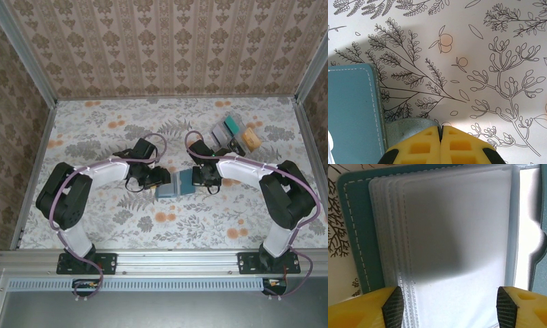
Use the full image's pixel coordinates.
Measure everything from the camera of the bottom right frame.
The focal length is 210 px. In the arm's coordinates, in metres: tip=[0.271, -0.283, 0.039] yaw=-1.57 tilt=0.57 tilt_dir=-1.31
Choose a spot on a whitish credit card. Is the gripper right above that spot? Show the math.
Whitish credit card: pixel (525, 223)
Going straight down, the gripper lands at: (439, 285)
Offset right in the image ≈ 0.061 m
Offset up in the image ≈ 0.018 m
Image right, in the arm's axes = (cos(yaw), sin(yaw)) = (cos(-1.57), sin(-1.57)) = (0.001, -1.000)
Image up, in the arm's axes = (-sin(yaw), cos(yaw)) = (1.000, 0.001)
Move = offset right × image right + offset up × image up = 0.061 × (0.001, -1.000) + 0.018 × (1.000, 0.001) = (0.018, -0.061) m
Goal = tip + move = (0.271, -0.283) + (0.018, -0.061) = (0.289, -0.344) m
Distance to move = √(0.018² + (-0.061)²) = 0.064 m
Lined up (within 0.02 m)? 0.064 ≥ 0.02, so no
